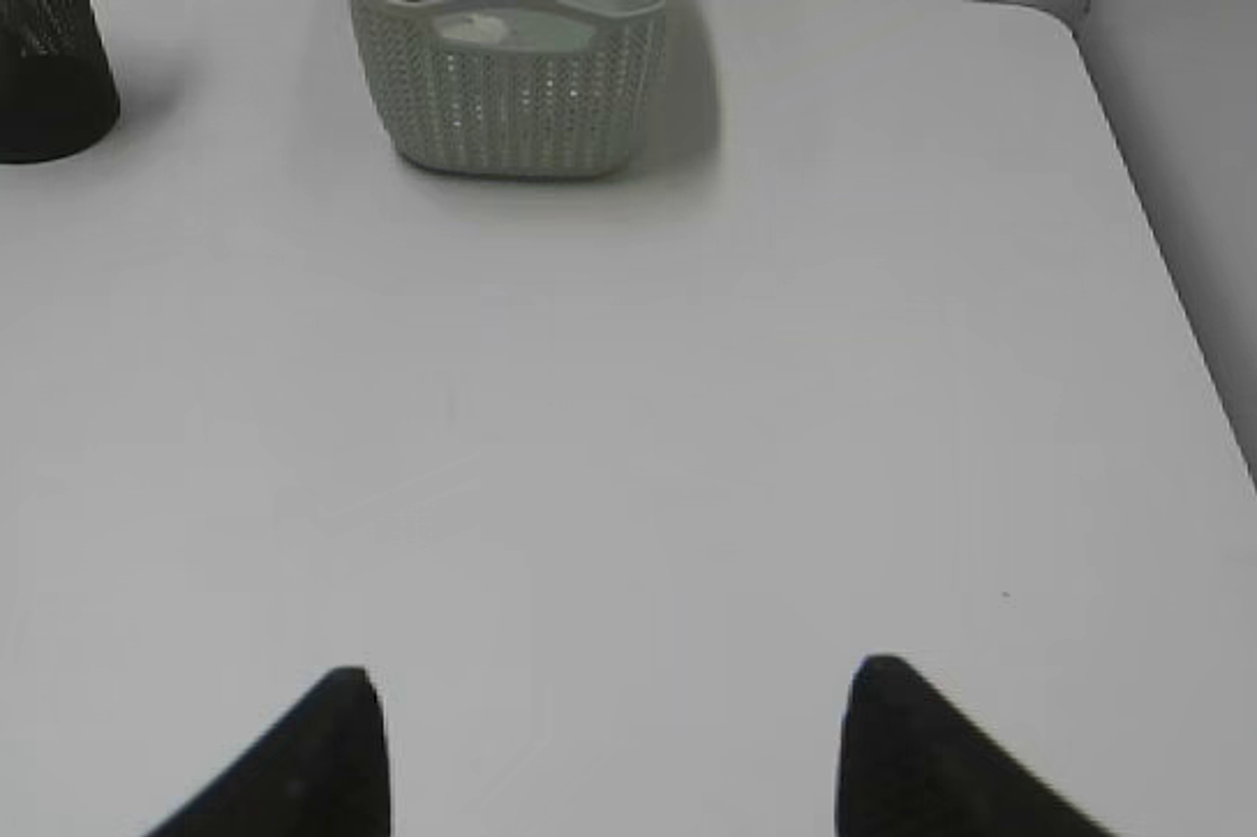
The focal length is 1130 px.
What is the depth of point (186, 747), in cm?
35.5
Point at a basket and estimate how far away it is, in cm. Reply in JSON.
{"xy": [486, 86], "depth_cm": 48.6}
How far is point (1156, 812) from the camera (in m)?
0.363
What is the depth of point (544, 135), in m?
0.508
